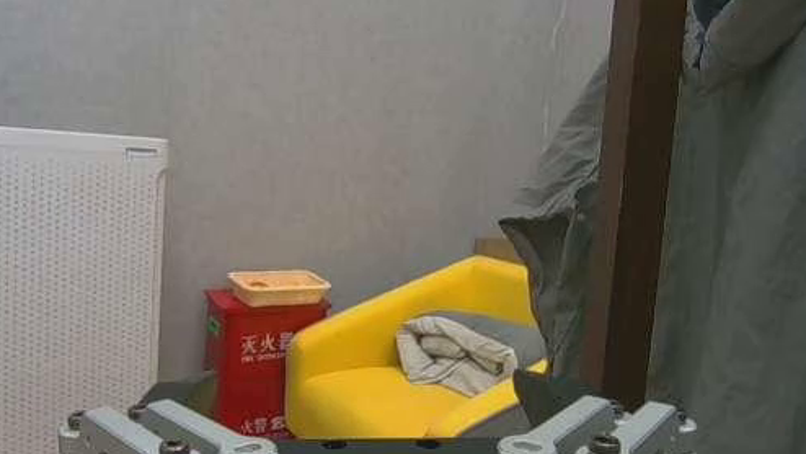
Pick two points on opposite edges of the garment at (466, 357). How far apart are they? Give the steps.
Actual span ≈ 18.8 cm
Opposite edges: (459, 390), (477, 316)
Span in pixels = sqrt((477 - 459)^2 + (390 - 316)^2) = 76 px
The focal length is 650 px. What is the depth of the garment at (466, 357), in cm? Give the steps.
Distance = focal length * actual span / span in pixels = 650 * 18.8 / 76 = 160.8 cm
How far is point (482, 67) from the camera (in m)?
2.133
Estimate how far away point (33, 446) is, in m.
1.276
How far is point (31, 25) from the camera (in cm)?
150.0
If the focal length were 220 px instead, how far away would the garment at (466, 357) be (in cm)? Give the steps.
Distance = focal length * actual span / span in pixels = 220 * 18.8 / 76 = 54.4 cm
